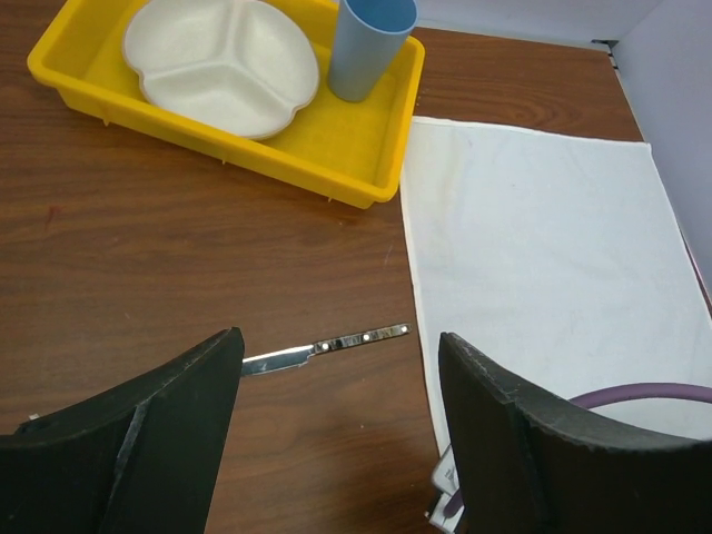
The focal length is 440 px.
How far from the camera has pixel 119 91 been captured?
47.4cm

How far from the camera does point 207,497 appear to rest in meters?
0.116

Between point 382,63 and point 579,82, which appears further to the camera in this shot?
point 579,82

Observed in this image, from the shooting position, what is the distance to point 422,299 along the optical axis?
509 millimetres

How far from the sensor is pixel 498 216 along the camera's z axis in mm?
585

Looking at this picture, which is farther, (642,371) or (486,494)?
(642,371)

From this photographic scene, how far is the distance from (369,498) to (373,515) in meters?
0.015

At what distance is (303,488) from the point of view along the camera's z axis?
1.335 ft

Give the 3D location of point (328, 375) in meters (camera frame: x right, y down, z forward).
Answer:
(-0.036, 0.108, 0.449)

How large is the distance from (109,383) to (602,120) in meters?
0.797

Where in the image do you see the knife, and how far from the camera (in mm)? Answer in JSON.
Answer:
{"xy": [324, 346], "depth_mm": 455}

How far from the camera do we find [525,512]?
73mm

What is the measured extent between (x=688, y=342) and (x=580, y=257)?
0.205 metres

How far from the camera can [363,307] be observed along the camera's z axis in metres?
0.484

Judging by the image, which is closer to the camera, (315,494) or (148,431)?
(148,431)

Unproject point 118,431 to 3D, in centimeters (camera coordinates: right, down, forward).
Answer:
(-4.1, 2.7, 7.2)

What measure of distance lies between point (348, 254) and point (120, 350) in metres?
0.249

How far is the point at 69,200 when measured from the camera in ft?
1.395
